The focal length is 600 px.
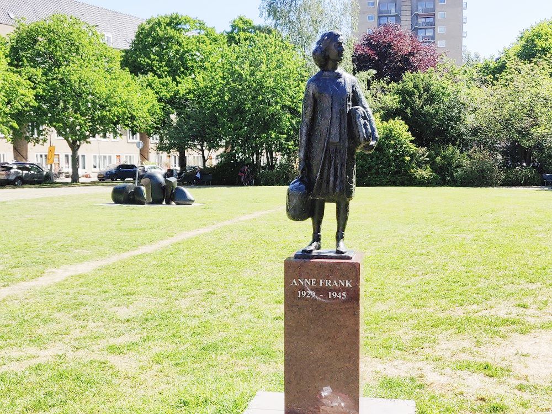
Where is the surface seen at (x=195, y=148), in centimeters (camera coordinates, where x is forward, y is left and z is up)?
(4534, 610, 442)

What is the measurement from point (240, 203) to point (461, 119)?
68.0ft

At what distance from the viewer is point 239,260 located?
457 inches

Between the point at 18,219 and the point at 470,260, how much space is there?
46.0 ft

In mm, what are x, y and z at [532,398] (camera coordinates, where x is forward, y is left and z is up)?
(5215, -2244, -1671)

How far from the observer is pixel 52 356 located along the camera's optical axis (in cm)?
641

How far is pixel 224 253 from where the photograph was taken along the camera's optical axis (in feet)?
40.8

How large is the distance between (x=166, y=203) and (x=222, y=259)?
1296 centimetres

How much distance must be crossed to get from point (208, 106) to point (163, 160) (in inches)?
1354

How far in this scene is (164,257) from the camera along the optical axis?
11938 millimetres

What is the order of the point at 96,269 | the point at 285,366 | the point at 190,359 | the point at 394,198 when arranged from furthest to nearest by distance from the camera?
the point at 394,198, the point at 96,269, the point at 190,359, the point at 285,366

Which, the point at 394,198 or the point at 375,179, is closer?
the point at 394,198

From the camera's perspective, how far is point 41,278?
10.2 meters

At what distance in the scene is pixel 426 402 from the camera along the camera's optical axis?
520 centimetres

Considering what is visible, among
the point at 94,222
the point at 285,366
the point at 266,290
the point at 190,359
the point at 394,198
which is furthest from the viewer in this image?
the point at 394,198

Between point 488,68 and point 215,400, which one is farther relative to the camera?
point 488,68

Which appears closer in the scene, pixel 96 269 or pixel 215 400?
pixel 215 400

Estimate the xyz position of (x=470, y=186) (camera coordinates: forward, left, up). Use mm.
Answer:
(36656, -11912, 1271)

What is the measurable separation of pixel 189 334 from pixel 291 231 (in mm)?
8380

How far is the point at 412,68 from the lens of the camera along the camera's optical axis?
51.2 m

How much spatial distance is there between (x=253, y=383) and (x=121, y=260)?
6.72 m

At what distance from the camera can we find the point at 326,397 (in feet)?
16.4

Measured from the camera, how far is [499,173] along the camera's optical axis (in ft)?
119
